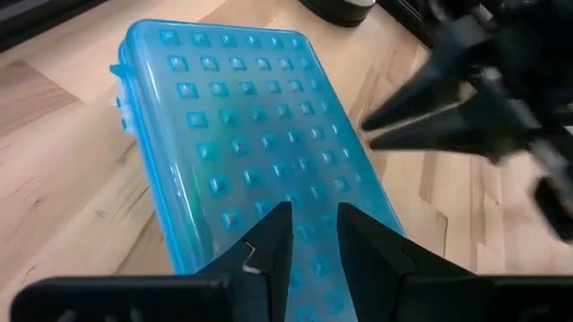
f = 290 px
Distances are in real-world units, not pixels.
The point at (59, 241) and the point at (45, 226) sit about 1.0 centimeters from each other.
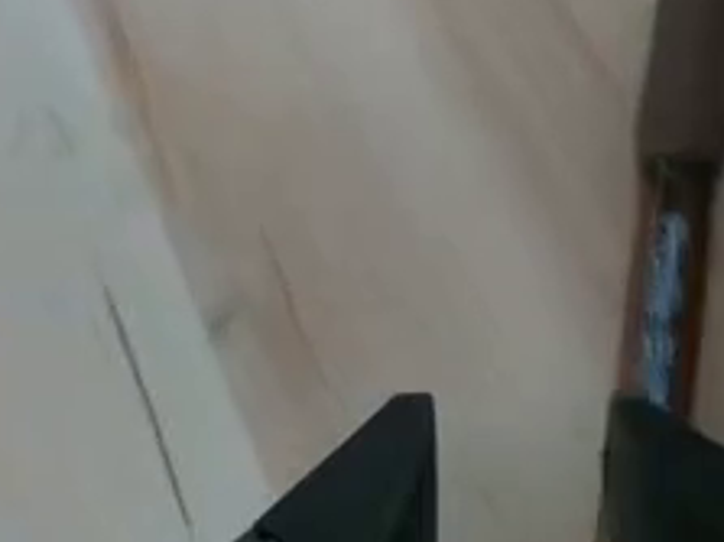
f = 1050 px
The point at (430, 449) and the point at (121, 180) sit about 7.7 centimeters from each other.
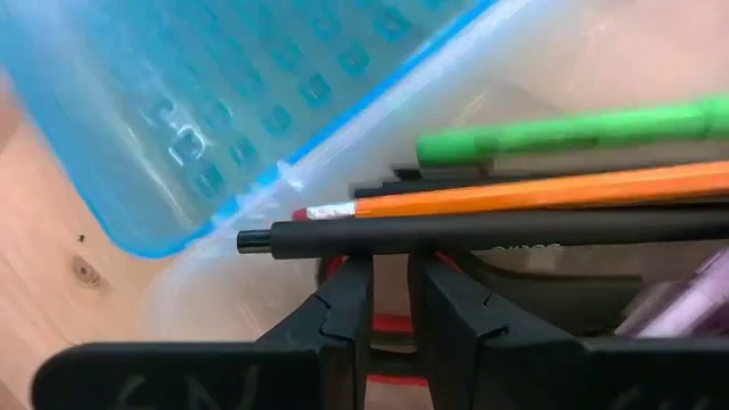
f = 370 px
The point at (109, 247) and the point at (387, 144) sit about 12.1 centimeters from each other.
